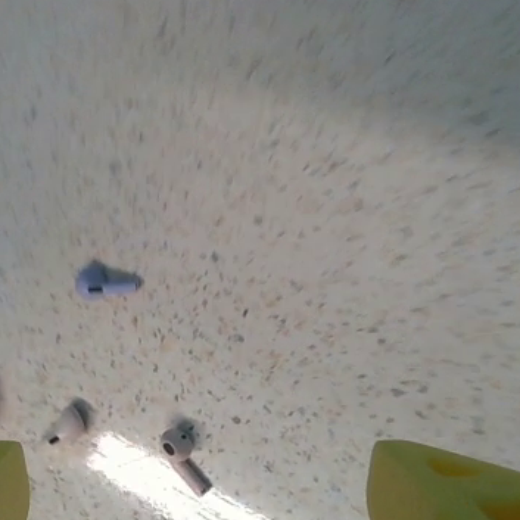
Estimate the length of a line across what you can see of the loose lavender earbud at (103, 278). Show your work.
Real size ≈ 3.3 cm
Edges: (75, 278), (142, 278)
Size in pixels = 142 − 75 = 67 px
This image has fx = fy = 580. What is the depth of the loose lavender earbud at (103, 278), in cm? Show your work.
Distance = focal length × real size ÷ size in pixels = 580 × 3.3 ÷ 67 = 28.6 cm
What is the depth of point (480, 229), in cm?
22.4
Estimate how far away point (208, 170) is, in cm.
27.3
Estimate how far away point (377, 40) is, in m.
0.245
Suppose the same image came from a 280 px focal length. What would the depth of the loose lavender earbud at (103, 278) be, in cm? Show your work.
Distance = focal length × real size ÷ size in pixels = 280 × 3.3 ÷ 67 = 13.8 cm
